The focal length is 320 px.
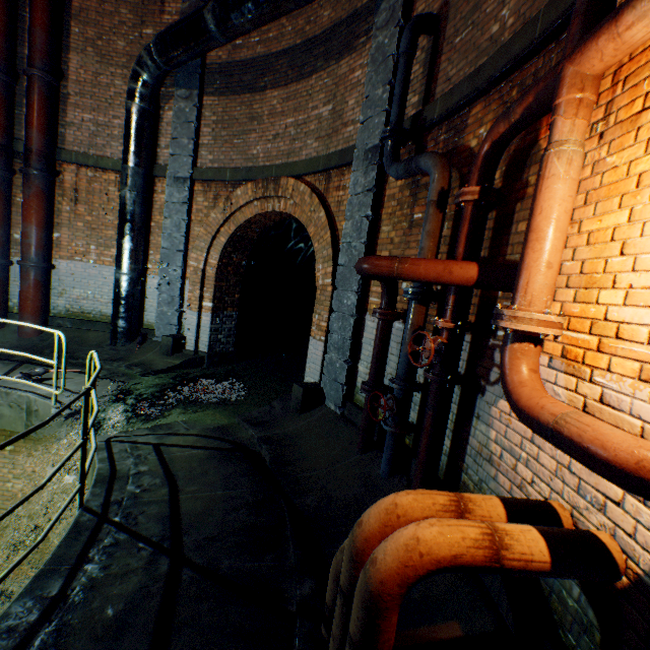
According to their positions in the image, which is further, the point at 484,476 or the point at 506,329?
the point at 484,476

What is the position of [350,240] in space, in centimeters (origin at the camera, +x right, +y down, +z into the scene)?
(42, -139, 533)

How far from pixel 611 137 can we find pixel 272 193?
6.13 metres

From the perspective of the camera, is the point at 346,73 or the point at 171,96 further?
the point at 171,96

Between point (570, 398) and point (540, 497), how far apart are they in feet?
2.29

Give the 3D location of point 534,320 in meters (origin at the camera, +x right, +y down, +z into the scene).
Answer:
(1.21, -0.03, 1.88)

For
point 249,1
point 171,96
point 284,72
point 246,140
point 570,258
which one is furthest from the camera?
point 171,96

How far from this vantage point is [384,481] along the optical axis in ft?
12.3

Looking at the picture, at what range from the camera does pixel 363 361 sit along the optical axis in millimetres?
5180

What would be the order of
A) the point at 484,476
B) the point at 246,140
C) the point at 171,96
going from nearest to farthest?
the point at 484,476 < the point at 246,140 < the point at 171,96

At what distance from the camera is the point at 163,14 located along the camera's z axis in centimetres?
798

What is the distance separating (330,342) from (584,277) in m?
3.97

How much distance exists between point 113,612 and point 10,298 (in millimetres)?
9367

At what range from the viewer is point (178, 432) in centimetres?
494

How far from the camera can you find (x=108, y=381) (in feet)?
21.5

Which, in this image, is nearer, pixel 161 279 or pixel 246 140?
pixel 246 140

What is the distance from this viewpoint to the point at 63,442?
521cm

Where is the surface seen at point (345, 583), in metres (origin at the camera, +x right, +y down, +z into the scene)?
(0.12, 1.48, 1.87)

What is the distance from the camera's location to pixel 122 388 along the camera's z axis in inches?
251

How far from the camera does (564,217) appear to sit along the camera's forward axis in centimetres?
188

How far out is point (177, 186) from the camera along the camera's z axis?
8.12m

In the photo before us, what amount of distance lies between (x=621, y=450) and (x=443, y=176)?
2.95 meters

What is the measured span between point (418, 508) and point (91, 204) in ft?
33.7
